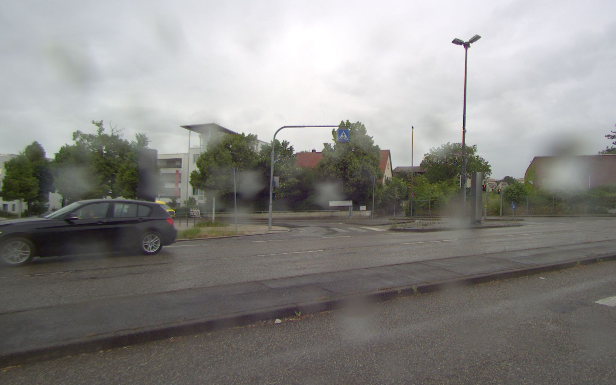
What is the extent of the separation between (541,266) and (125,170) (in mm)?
31064

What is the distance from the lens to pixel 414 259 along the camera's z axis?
7.54 m

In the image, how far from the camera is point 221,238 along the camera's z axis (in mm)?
13304

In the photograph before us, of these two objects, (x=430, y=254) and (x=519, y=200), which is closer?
(x=430, y=254)

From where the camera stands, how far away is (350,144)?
42.4 meters

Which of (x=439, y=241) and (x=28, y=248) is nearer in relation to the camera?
(x=28, y=248)

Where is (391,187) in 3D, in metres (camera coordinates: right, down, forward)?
(11.59, -0.62, 49.71)

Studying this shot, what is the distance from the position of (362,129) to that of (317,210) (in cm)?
1130

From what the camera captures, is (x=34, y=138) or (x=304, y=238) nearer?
(x=304, y=238)

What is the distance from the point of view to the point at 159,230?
31.5 feet

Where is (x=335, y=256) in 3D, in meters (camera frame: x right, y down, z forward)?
(0.67, 1.51, 8.91)

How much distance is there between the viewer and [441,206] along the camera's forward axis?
137 ft

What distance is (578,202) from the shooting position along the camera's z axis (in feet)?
122

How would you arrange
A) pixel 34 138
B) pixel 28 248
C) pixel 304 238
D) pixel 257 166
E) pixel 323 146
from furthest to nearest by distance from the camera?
pixel 34 138 → pixel 257 166 → pixel 323 146 → pixel 304 238 → pixel 28 248

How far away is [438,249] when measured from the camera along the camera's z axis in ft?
32.4

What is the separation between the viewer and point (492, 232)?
15078 millimetres

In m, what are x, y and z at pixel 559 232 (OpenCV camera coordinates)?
(10.74, 1.62, 15.15)

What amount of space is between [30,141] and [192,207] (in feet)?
127

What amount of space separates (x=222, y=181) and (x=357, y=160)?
61.4ft

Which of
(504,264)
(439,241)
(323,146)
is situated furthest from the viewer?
(323,146)

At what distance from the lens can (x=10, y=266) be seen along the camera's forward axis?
752 centimetres

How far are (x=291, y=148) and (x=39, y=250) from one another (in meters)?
62.8

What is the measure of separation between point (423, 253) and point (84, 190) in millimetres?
36307
